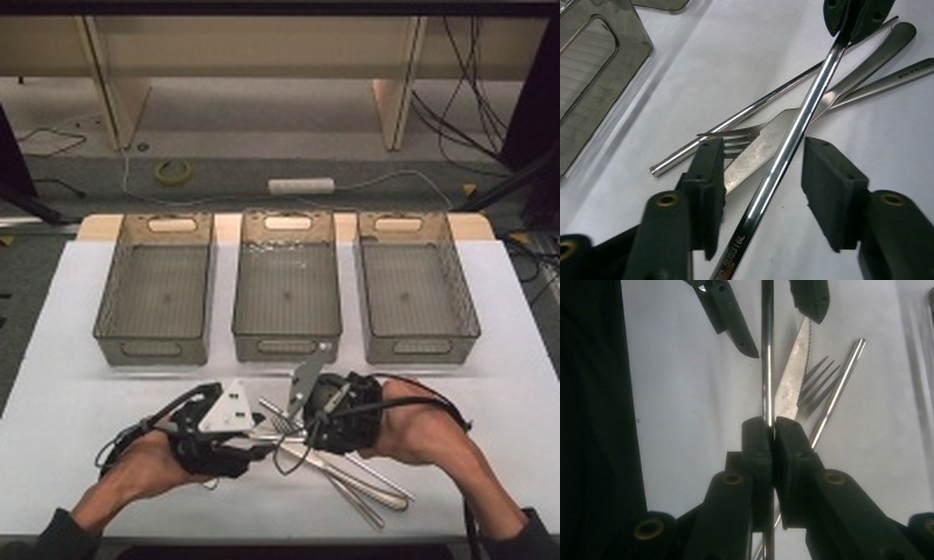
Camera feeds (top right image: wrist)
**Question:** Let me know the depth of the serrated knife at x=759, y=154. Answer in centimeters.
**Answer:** Approx. 15.9 centimeters

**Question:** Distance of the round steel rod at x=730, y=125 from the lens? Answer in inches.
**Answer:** Approx. 7.4 inches

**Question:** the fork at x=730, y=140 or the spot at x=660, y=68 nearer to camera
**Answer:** The fork at x=730, y=140

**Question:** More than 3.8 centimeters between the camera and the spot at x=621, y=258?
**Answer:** Yes

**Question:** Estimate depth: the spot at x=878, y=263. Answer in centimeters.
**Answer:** Approx. 6.2 centimeters

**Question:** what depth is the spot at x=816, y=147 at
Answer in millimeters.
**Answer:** Approx. 93 millimeters

